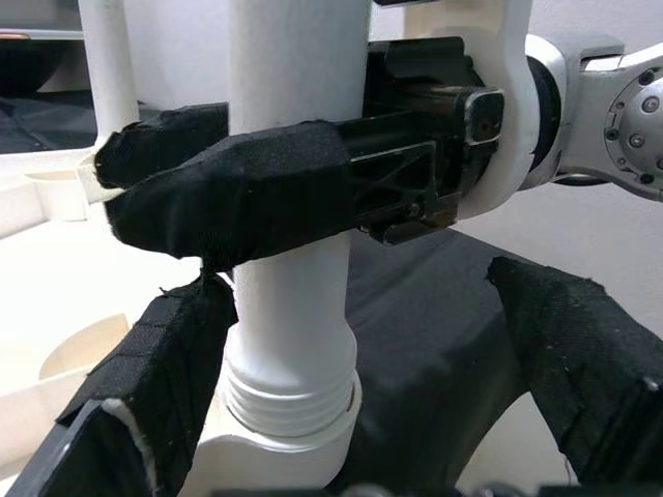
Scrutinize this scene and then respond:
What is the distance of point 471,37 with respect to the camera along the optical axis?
11.5 cm

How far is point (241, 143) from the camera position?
7.4 centimetres

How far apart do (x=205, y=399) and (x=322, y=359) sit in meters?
0.07

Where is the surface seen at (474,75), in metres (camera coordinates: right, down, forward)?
(0.038, -0.047, 0.115)

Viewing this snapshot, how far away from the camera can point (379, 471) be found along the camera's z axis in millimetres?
205

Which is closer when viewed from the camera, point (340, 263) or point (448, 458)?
point (340, 263)

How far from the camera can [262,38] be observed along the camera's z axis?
0.09m

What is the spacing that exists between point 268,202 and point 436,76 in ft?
0.20

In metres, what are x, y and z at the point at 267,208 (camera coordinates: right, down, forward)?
(-0.012, -0.007, 0.076)

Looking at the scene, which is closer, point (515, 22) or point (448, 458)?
point (515, 22)

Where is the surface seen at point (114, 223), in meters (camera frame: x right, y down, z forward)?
(-0.042, -0.005, 0.081)

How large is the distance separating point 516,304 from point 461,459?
8.12 inches

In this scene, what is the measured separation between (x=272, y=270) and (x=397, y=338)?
189mm

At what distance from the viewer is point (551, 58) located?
6.09 inches

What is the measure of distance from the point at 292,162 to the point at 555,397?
0.211 ft

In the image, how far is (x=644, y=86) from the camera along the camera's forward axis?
15.0cm

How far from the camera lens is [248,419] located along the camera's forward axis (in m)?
0.16

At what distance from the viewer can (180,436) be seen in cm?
7.3

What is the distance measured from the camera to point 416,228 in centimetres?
10.7

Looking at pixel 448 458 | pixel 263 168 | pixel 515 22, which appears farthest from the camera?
pixel 448 458

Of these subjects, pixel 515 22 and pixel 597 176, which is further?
pixel 597 176

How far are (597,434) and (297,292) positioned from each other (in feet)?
0.28

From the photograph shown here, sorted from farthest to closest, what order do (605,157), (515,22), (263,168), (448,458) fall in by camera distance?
(448,458), (605,157), (515,22), (263,168)
